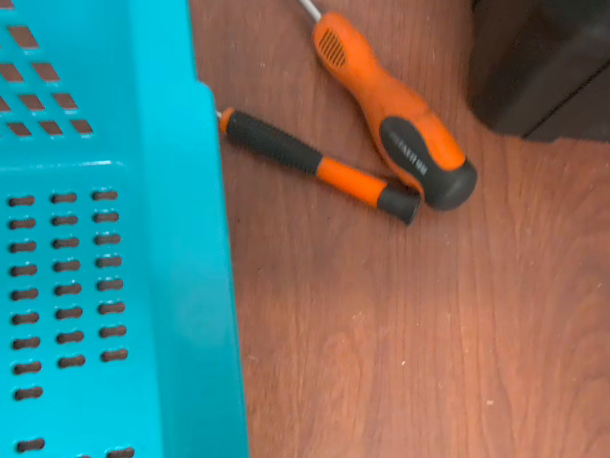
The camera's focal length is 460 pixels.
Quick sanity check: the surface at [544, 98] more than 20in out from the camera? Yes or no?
No.
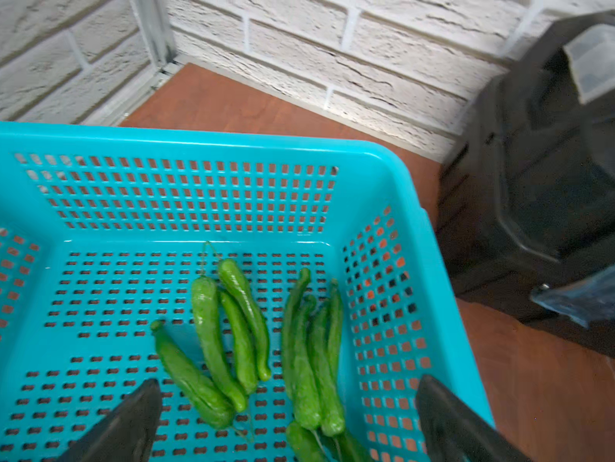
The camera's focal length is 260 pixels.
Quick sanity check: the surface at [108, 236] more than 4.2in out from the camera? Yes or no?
Yes.
